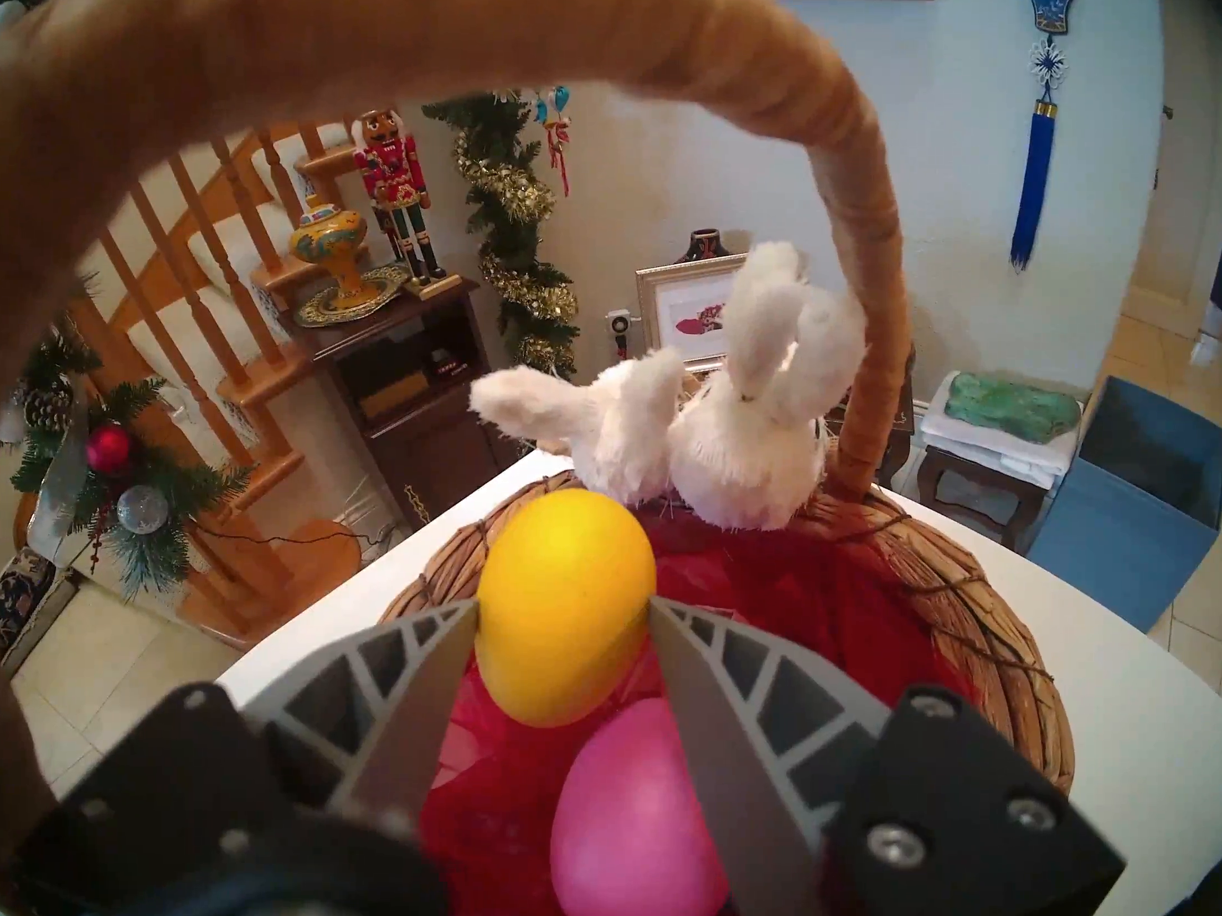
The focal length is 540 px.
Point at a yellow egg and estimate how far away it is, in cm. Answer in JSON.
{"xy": [570, 570], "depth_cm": 11.3}
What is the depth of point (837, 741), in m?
0.07
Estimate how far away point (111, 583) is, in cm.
150.2
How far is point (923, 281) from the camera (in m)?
1.14
